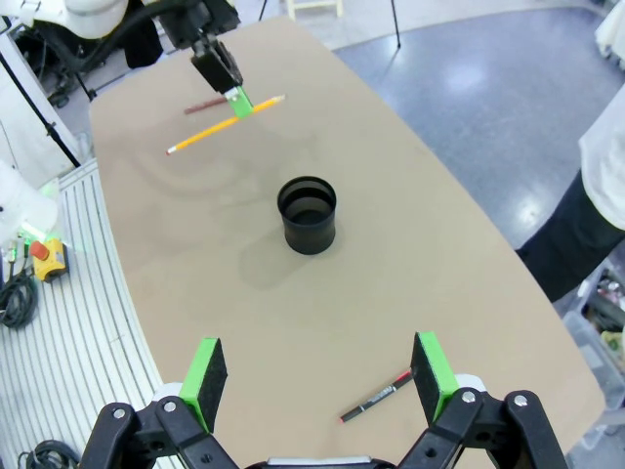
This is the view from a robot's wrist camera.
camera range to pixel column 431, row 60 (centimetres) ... 216
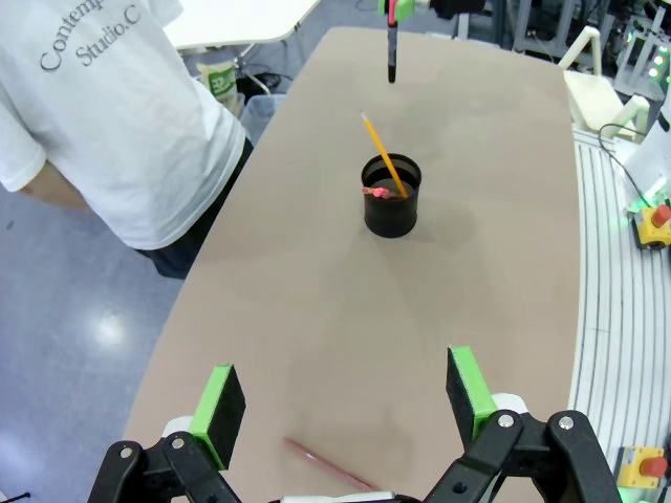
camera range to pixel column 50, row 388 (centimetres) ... 148
